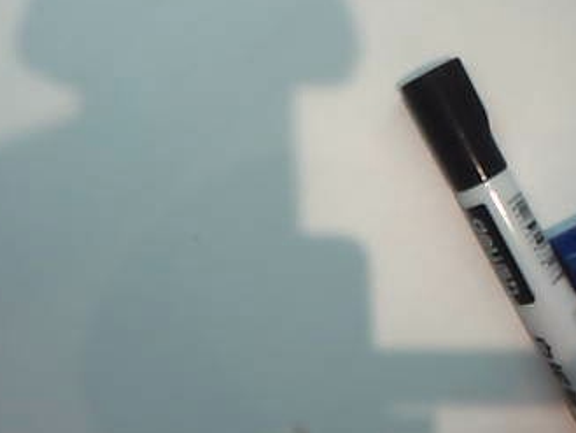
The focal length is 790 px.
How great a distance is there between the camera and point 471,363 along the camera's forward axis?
0.214 m

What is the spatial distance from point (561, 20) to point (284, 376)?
0.397ft

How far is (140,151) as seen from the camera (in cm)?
21.8

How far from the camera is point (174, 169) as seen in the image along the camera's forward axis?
0.713 ft

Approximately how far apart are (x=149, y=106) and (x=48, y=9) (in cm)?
3.7

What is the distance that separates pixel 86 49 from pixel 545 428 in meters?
0.160

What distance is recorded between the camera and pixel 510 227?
19.3cm

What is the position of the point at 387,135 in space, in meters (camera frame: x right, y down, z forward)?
(0.027, -0.022, 0.211)

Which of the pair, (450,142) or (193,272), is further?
(193,272)

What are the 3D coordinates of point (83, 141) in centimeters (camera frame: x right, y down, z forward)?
(-5.5, -2.0, 21.9)

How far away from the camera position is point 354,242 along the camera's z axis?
215 mm

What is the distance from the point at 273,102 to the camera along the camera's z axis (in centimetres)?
21.3

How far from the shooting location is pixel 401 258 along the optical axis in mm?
214

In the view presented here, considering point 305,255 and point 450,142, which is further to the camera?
point 305,255

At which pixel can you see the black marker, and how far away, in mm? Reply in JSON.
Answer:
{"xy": [548, 302], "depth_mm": 194}

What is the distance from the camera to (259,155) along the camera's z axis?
21.5 centimetres

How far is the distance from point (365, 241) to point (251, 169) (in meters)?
0.036

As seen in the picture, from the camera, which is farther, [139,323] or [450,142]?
[139,323]
